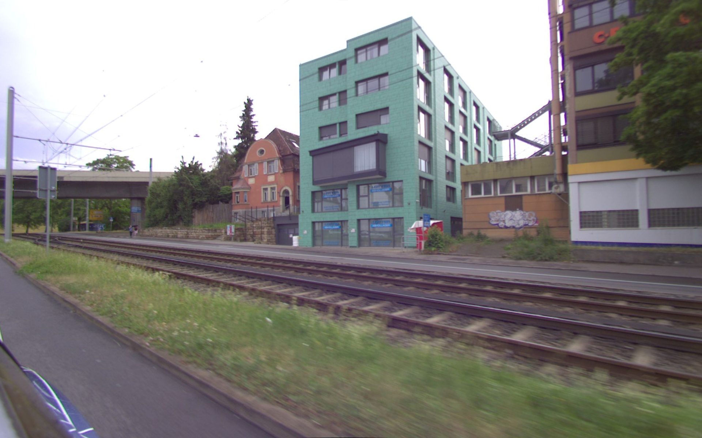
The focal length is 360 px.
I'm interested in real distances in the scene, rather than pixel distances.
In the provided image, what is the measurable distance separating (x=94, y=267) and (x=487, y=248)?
19.6 m

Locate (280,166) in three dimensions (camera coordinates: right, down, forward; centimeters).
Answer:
(-784, -609, 4427)

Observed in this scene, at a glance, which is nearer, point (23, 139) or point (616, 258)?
point (616, 258)

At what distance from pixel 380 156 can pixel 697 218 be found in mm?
19291

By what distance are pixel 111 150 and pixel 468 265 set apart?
2808cm

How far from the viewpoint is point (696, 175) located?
18569 millimetres

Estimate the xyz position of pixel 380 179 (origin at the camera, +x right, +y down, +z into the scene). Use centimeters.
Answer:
(288, -313, 3020)

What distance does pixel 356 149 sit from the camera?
102ft

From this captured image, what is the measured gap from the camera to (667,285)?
10364 millimetres

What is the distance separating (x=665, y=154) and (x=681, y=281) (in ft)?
19.8

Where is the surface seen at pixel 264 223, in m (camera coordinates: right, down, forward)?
(-9.01, 0.61, 40.42)

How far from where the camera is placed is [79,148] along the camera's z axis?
27431 mm

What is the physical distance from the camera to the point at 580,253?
1668 centimetres

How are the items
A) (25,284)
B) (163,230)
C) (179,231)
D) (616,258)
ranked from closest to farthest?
(25,284)
(616,258)
(179,231)
(163,230)

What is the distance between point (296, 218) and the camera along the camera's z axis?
124 feet

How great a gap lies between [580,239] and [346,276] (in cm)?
1723

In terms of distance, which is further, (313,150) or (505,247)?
(313,150)

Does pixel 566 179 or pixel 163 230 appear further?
pixel 163 230

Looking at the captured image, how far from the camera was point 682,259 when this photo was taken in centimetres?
1436

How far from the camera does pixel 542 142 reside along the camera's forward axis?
1301 inches

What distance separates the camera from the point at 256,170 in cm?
4636

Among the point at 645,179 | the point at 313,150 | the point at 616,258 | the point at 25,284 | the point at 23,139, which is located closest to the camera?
the point at 25,284

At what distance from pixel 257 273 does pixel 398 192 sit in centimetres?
2003
